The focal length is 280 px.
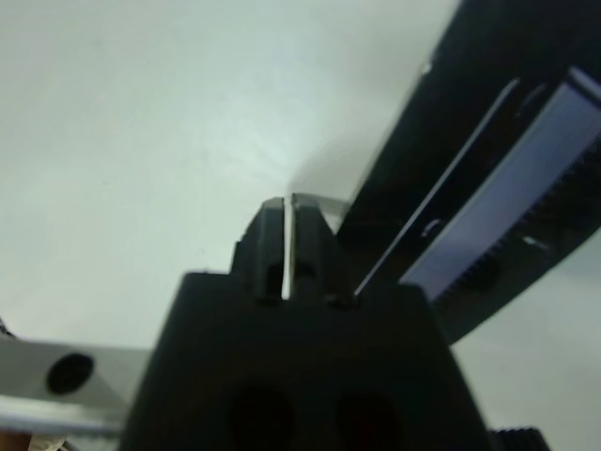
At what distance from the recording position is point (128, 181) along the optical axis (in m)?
0.158

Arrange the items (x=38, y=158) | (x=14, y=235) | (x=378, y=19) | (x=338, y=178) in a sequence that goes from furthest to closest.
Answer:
(x=14, y=235), (x=38, y=158), (x=338, y=178), (x=378, y=19)

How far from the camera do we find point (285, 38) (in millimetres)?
93

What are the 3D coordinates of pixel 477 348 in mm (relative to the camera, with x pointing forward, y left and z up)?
(128, -89, -56)

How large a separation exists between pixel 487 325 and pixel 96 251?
9.94 inches

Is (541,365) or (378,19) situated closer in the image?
(378,19)

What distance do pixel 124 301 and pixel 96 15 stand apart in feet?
0.680

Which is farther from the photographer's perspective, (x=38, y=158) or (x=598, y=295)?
(x=38, y=158)

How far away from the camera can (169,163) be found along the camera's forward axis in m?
0.139

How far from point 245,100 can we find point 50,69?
0.110m

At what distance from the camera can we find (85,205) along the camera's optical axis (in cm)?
18.5

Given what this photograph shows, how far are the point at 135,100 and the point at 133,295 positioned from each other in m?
0.163

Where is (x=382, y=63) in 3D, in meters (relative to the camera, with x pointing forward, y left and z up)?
(0.086, -0.030, 0.051)

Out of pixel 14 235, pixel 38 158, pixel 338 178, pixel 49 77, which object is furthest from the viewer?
pixel 14 235

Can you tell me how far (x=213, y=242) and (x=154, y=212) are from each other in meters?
0.040

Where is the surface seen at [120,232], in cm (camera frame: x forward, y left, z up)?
(18.7, 11.2, -0.3)

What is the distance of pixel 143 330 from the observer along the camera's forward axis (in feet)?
0.845

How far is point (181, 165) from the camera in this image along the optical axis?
0.450 ft

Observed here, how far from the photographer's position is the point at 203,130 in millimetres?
123

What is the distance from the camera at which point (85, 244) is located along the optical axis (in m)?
0.212

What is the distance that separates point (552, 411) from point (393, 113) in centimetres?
16.8

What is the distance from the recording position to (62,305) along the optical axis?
303 mm
